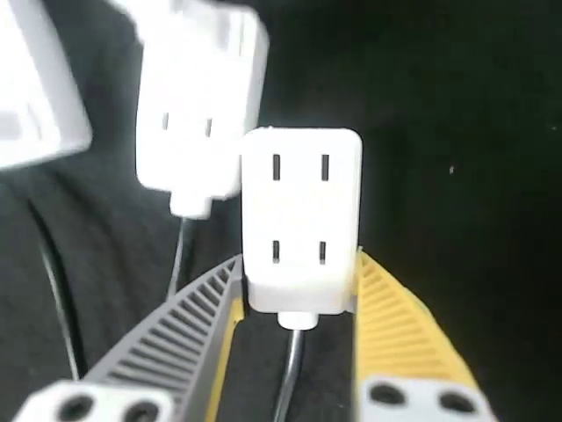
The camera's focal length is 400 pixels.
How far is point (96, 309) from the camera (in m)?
0.14
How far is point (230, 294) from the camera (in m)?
0.11
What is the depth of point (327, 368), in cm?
13.2
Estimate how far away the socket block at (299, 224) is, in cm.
10.9
